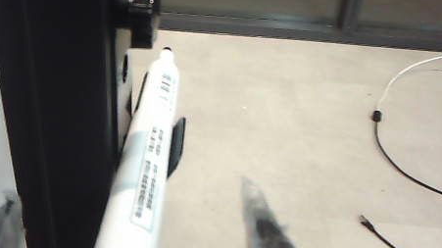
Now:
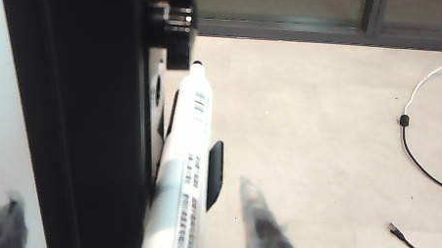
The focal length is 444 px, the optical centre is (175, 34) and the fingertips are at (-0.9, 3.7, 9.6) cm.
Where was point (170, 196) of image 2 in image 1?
[134, 162]
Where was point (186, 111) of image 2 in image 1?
[153, 90]
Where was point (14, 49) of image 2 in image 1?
out of view
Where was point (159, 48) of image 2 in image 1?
[124, 29]
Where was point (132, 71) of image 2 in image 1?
[101, 48]
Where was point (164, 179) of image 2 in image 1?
[129, 149]
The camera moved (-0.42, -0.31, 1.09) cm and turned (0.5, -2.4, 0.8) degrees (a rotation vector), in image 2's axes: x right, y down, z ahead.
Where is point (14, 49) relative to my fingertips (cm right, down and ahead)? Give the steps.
Same point in image 1: out of view, so can't triangulate
Estimated depth: about 10.9 cm
Right of the camera = (x - centre x) * depth / focal length = (14 - 175) * 10.9 / 444 = -4.0 cm
Down from the camera = (y - centre y) * depth / focal length = (49 - 34) * 10.9 / 444 = 0.4 cm
Offset = (right, down, depth) - fingertips = (-4.0, 0.4, 10.9) - (-0.9, 3.7, 9.6) = (-3.1, -3.3, 1.3) cm
Would the fingertips close on that exact spot? no
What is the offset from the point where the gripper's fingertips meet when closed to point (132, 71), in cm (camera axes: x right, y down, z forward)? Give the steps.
Same point in image 1: (101, 48)
Lens distortion: small
Corrected for the turn = (101, 48) rotated by (-0.5, 2.4, -0.8) degrees = (120, 53)
Shift in y = 53 - 71 = -18 px
Pixels from centre = 53 - 34 = 19 px
Depth = (focal length * move down - pixels from centre * move ahead) / shift = (444 * (-0.31) - 19 * 1.09) / (-18) = (-137.64 - 20.71) / (-18) = -158.35 / (-18) = 8.8 cm
Right of the camera = (x - centre x) * depth / focal length = (132 - 175) * 8.8 / 444 = -0.9 cm
Down from the camera = (y - centre y) * depth / focal length = (71 - 34) * 8.8 / 444 = 0.7 cm
Offset = (right, down, depth) - fingertips = (-0.9, 0.7, 8.8) - (-0.9, 3.7, 9.6) = (0.0, -3.0, -0.8) cm
Would the fingertips close on that exact spot? no
